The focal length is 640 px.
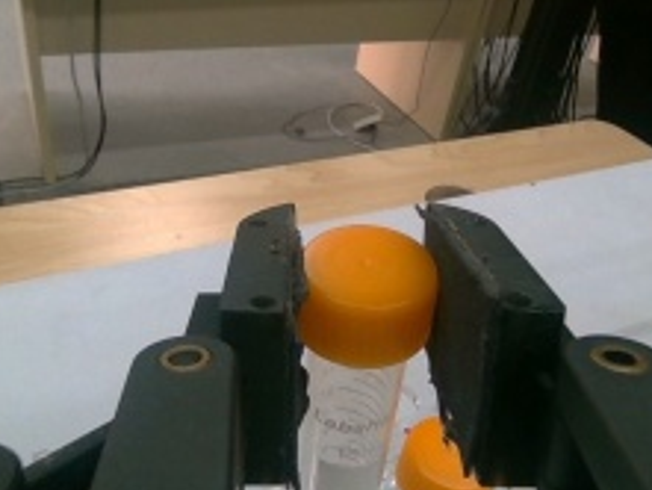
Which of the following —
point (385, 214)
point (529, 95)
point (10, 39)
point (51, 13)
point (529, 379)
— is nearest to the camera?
point (529, 379)

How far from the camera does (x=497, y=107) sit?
1.625 meters

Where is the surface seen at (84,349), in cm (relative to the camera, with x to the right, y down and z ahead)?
(-11.6, 5.0, 30.0)

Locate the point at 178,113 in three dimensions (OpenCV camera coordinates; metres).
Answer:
(-0.452, -0.400, 1.934)

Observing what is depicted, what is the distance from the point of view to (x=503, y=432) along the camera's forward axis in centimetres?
8.4

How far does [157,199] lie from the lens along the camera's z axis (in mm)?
436

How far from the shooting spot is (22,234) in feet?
1.267

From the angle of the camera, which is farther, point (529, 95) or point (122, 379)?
point (529, 95)

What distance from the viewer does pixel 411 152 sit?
54.2 centimetres

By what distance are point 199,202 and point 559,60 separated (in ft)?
4.193

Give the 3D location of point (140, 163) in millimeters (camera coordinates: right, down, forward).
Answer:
(-493, -214, 1669)

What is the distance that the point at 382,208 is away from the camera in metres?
0.466

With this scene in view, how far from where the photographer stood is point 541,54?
4.781 ft

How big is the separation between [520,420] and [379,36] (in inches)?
65.78

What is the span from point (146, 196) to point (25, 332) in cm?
15.5

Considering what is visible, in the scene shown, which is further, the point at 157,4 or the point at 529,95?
the point at 529,95

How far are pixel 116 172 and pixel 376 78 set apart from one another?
3.435 feet

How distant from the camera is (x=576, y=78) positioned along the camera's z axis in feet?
5.019

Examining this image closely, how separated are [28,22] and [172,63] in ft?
3.071

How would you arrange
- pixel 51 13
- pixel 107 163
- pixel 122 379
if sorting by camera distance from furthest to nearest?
pixel 107 163 > pixel 51 13 > pixel 122 379

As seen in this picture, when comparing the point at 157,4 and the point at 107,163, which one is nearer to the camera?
the point at 157,4

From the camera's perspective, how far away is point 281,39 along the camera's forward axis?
5.117 feet

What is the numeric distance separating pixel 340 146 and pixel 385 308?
72.05 inches
